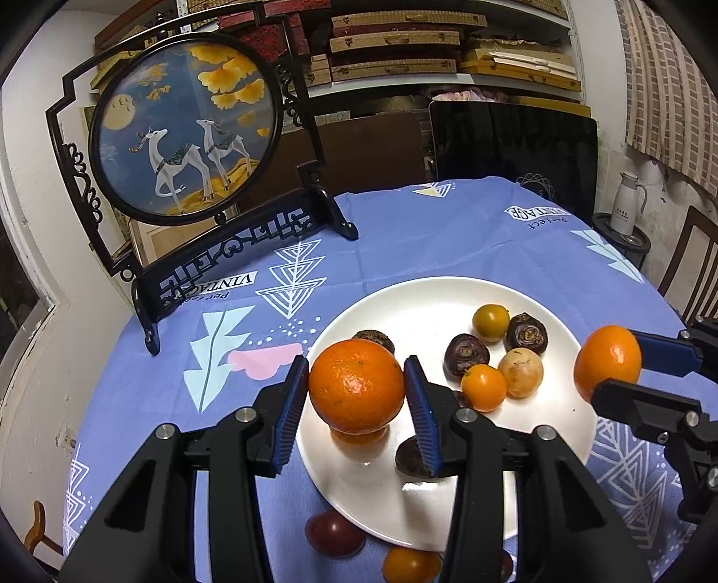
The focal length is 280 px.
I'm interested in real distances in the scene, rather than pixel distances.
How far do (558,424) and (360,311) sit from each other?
0.714 ft

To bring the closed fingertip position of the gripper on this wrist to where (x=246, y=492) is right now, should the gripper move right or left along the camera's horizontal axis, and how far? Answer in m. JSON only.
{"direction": "left", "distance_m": 0.025}

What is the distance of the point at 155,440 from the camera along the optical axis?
56 millimetres

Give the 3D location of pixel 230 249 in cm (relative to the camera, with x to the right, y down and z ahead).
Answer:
(-20.4, -7.5, 41.8)

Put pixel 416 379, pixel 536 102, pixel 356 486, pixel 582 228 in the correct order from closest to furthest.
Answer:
pixel 416 379
pixel 356 486
pixel 582 228
pixel 536 102

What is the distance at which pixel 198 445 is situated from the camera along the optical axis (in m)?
0.064

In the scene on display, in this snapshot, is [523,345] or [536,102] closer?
[523,345]

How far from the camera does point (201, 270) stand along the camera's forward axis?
15.70 inches

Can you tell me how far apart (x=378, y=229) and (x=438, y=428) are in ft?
1.398

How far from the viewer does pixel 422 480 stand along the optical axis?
0.538ft

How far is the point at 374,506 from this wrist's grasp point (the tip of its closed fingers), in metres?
0.110

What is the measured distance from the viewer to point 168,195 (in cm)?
31.6

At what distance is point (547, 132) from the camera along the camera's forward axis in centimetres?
85.6

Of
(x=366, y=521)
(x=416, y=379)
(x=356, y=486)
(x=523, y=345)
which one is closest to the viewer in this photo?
(x=416, y=379)

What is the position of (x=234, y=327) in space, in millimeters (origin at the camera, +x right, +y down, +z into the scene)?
(-159, 42, 337)

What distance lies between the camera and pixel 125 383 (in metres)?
0.281

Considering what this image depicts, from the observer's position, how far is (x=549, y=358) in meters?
0.210

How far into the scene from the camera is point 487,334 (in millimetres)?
233

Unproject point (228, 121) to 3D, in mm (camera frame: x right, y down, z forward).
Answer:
(-186, -255, 316)

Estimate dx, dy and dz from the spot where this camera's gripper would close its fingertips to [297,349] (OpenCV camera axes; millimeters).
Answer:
(-63, 25, 162)

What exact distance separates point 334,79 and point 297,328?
1.038m

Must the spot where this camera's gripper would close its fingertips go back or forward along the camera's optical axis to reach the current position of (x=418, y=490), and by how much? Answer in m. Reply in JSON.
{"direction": "forward", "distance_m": 0.028}

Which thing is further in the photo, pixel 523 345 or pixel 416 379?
pixel 523 345

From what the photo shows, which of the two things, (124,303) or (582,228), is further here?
(124,303)

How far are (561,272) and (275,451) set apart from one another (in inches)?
15.33

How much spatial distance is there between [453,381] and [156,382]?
0.354 meters

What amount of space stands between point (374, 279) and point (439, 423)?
11.69 inches
